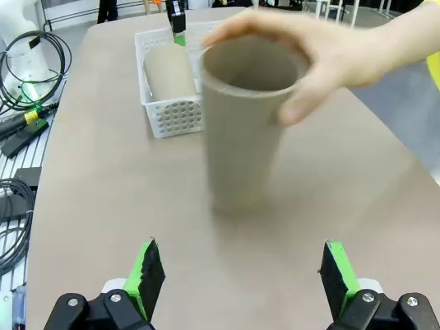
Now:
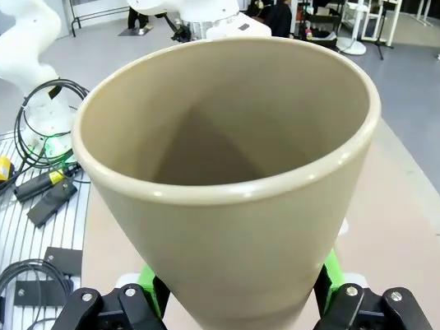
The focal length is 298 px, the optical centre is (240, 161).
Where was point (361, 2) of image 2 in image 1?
out of view
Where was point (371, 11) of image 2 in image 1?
[331, 3]
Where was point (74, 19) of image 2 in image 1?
[45, 21]
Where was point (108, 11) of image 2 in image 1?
[78, 14]
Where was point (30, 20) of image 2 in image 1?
out of view
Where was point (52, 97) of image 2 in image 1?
[31, 47]
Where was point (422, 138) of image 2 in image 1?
[384, 113]
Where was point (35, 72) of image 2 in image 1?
[19, 23]
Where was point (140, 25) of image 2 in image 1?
hidden
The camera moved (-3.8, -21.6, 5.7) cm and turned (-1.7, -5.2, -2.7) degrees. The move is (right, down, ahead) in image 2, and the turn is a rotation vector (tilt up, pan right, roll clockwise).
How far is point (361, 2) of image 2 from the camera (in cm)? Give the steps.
Match in image 1: out of view, so can't triangulate
Depth ≈ 253.5 cm
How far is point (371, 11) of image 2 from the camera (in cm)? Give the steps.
Match in image 1: (331, 3)
Lens distortion: too large to triangulate
Depth ≈ 288.4 cm
